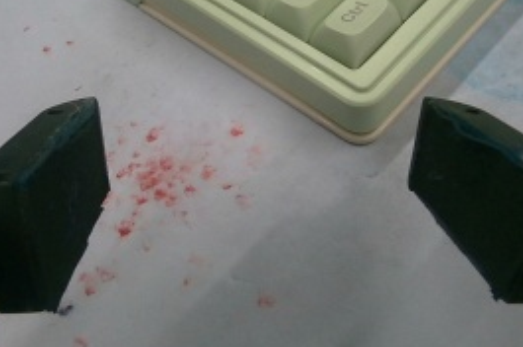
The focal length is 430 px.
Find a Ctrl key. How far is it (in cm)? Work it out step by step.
Location: (358, 28)
Opposite edges: (329, 55), (385, 0)
Size in the image = sqrt((385 - 329)**2 + (55 - 0)**2) = 78 px
True size ~ 2.2 cm
Distance = focal length * true size / size in the image = 430 * 2.2 / 78 = 12.1 cm
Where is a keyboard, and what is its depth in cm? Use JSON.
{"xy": [336, 2], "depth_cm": 13.3}
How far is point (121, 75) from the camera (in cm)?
17.8
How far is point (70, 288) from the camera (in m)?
0.14
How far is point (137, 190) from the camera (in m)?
0.15
